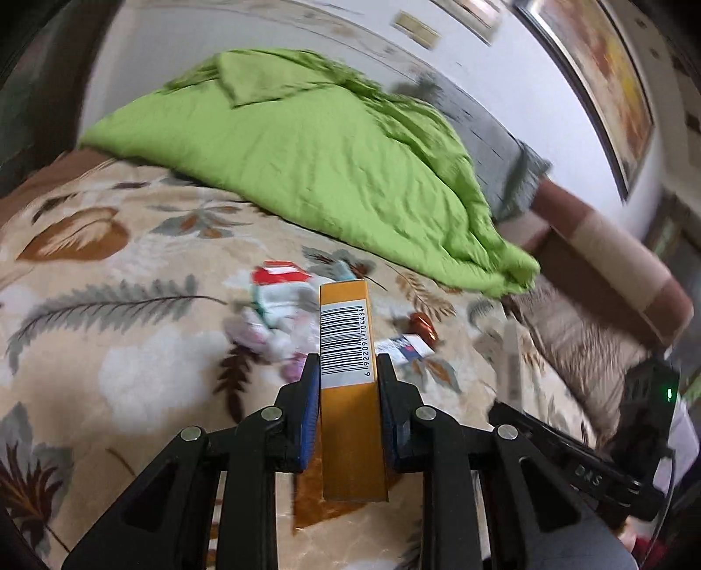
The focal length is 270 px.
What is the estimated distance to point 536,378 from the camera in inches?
18.24

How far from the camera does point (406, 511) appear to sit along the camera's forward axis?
168mm

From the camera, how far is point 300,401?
86 mm

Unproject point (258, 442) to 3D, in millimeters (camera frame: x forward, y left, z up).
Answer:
(65, 26, -42)

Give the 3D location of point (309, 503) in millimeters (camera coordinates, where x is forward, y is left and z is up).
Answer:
(148, 29, -151)

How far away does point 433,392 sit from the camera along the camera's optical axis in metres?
0.319

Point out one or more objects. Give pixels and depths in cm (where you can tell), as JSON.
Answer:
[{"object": "red-and-white packet", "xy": [277, 272], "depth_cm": 31.8}, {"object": "small white-and-blue box", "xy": [405, 348], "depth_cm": 30.7}, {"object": "white sock", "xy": [280, 302], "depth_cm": 24.4}, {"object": "orange carton", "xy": [345, 350], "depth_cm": 11.4}, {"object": "brown headboard", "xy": [614, 250]}]

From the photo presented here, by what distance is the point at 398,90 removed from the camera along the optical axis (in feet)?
2.410

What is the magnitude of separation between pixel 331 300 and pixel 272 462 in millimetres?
82

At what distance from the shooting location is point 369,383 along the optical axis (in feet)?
0.340

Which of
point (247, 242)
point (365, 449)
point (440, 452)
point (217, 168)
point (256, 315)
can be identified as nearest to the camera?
point (440, 452)

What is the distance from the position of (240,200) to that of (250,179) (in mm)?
42

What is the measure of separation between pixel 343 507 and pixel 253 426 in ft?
0.486

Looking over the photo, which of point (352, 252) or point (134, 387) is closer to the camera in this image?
point (134, 387)

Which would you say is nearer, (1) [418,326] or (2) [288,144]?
(1) [418,326]

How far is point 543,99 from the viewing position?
2.549 feet

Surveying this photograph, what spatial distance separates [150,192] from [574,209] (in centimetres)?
134.1

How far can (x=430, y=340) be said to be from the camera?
36.7cm
